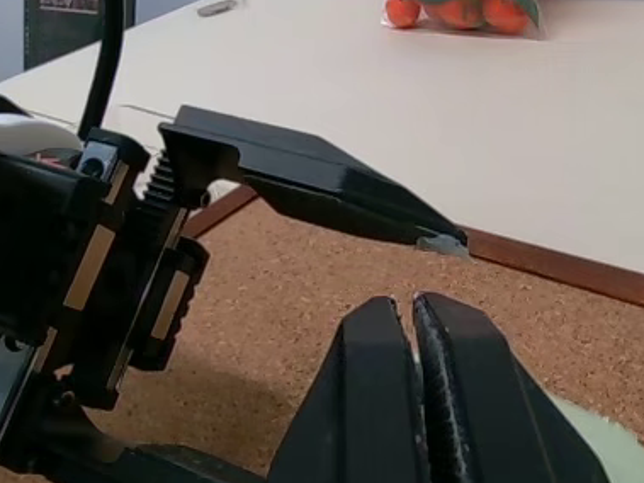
From where the picture was taken, the surface at (595, 272) is about 27.2 centimetres away.
From the viewpoint of this photo, the surface at (592, 375) is 22.9 centimetres away.
The surface at (454, 288) sits 28.3 centimetres from the camera.
Looking through the camera, the surface at (289, 198) is about 15.9 centimetres away.
The depth of the surface at (157, 332) is 18.2 centimetres.
Seen from the camera, of the surface at (476, 415) and the surface at (298, 160) the further one is the surface at (298, 160).
